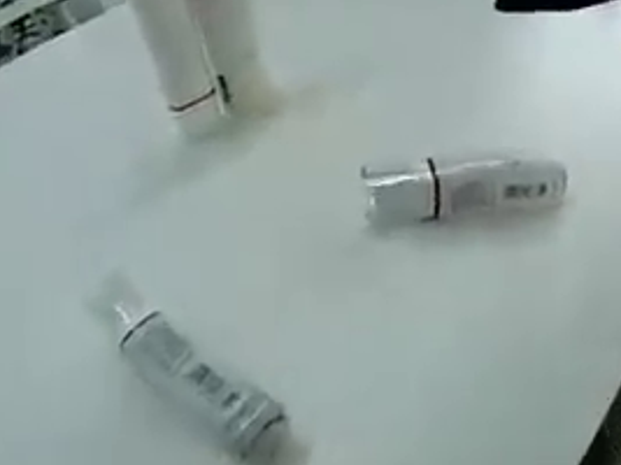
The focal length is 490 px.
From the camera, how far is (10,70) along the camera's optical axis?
32.71 inches

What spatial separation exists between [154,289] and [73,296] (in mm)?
58

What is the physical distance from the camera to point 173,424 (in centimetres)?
20.1

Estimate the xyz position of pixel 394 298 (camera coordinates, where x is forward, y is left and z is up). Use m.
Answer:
(0.238, -0.041, -0.033)

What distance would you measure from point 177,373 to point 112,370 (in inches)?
2.50

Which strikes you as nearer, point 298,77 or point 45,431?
point 45,431

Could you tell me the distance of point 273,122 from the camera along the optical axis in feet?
1.309

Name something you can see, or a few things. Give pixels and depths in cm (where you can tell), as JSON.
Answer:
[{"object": "white bottle", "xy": [461, 191], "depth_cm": 26.7}, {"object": "clear tube", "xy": [194, 373]}, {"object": "white table", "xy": [33, 229], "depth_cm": 34.4}, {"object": "red-capped bottle", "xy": [226, 38], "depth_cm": 36.5}, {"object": "tall white tube", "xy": [161, 31], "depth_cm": 33.5}]

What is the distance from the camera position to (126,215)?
0.332 metres

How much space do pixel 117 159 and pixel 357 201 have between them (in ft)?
0.734

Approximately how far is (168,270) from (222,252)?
3.4 centimetres

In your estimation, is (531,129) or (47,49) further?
(47,49)

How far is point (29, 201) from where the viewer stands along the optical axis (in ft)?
1.248

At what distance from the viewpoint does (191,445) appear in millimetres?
192

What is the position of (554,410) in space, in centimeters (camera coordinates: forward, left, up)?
(17.7, -10.2, -7.3)

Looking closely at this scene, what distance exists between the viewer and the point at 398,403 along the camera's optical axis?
194mm

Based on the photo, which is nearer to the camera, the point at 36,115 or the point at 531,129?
the point at 531,129

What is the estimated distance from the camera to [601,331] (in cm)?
20.1
